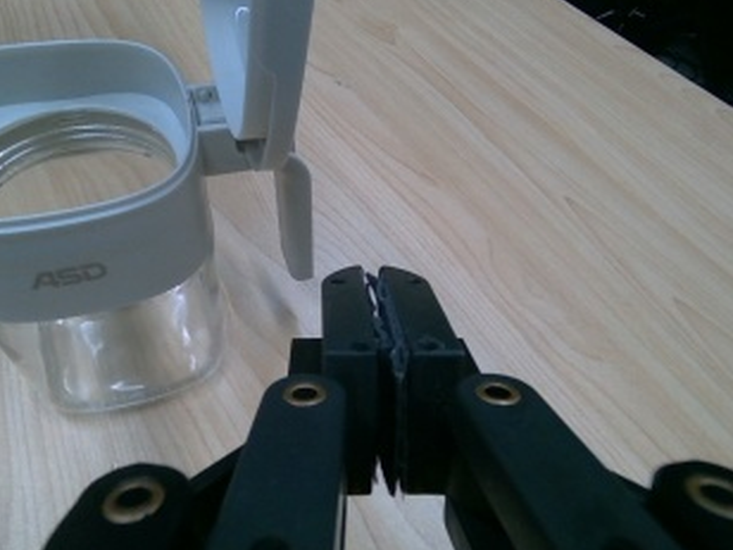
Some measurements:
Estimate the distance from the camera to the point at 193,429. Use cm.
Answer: 19cm
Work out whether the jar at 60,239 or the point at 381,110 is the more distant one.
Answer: the point at 381,110
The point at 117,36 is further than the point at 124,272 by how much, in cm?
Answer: 21cm
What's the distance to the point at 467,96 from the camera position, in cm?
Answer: 35cm
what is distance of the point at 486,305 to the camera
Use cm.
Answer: 24cm
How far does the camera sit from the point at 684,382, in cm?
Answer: 24cm
